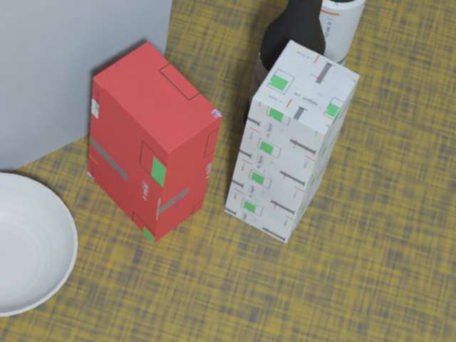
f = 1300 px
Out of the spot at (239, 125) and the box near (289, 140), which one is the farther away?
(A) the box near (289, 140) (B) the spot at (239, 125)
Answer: (B) the spot at (239, 125)
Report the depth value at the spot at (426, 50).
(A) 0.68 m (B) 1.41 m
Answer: (B) 1.41 m
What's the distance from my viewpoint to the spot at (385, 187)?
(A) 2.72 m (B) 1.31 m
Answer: (B) 1.31 m
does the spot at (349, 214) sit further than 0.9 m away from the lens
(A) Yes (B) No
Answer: (A) Yes
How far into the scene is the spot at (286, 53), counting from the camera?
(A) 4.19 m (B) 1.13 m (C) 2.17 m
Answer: (B) 1.13 m
